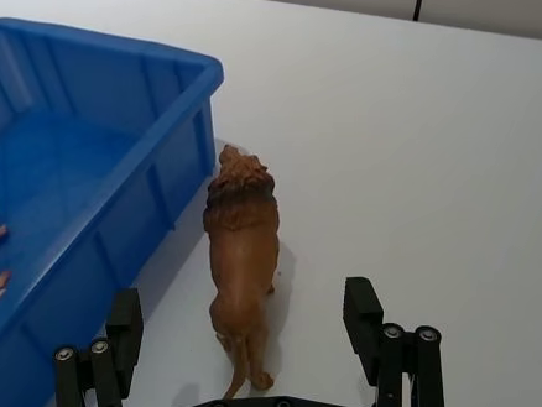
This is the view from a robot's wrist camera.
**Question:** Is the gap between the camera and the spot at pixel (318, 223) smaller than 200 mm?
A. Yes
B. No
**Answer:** B

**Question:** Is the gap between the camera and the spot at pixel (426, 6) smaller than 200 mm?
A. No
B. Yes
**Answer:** A

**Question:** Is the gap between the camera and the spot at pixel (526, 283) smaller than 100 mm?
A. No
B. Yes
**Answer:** A

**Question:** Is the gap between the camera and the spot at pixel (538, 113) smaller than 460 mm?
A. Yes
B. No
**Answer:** A

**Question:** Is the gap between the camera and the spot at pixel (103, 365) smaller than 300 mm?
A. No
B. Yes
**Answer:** B

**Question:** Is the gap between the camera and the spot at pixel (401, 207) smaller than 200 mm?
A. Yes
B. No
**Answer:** B

